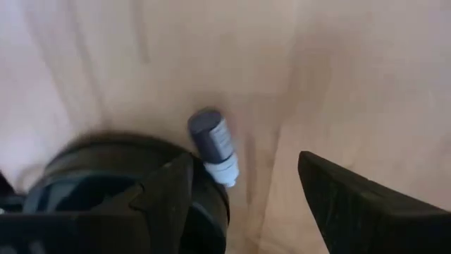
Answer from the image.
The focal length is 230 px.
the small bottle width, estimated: 0.7 in
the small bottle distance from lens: 4.2 in
